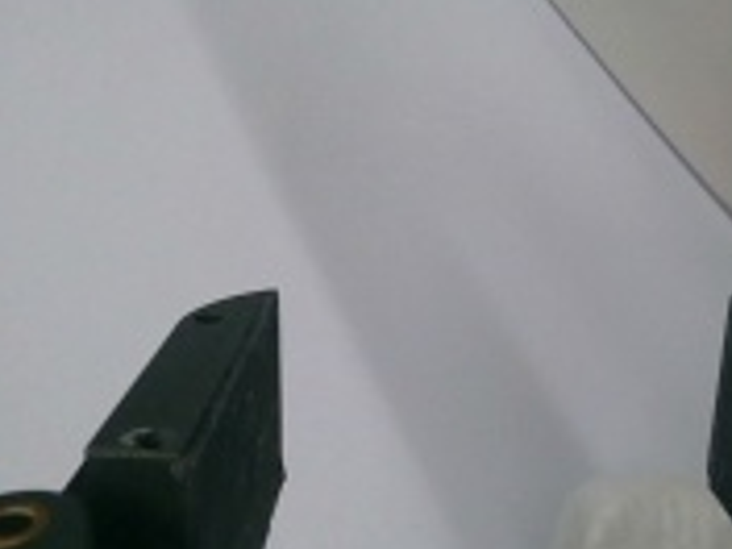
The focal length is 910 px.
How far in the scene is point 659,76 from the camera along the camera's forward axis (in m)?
0.231

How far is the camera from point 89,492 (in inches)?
2.81

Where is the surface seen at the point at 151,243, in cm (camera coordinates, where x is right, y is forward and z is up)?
(-5.9, 25.3, 0.9)

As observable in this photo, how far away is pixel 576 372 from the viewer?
0.200m

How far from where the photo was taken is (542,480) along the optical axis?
191 mm

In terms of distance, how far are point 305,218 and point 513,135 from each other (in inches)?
2.31

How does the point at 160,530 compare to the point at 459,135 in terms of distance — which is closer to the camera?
the point at 160,530

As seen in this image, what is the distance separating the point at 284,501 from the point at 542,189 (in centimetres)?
9.8

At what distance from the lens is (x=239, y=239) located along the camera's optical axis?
0.245 m

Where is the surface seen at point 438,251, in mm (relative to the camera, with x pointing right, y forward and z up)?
(18, 225, 6)

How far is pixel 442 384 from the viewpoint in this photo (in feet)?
0.684

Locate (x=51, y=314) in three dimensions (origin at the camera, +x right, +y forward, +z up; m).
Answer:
(-0.085, 0.251, -0.011)

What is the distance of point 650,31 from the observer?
0.781 ft

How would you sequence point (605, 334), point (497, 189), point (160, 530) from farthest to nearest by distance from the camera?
point (497, 189)
point (605, 334)
point (160, 530)

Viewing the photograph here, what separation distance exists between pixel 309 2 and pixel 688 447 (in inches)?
6.83

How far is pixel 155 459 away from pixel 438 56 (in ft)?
0.664

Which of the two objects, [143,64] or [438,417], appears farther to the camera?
[143,64]

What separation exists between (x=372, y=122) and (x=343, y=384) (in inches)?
3.01

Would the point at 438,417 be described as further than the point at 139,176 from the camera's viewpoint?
No

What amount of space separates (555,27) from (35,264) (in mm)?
160

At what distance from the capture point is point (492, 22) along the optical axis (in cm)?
25.4

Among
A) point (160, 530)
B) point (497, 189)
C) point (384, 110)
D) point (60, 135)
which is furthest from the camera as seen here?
point (60, 135)

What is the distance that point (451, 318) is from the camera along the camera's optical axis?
216 mm
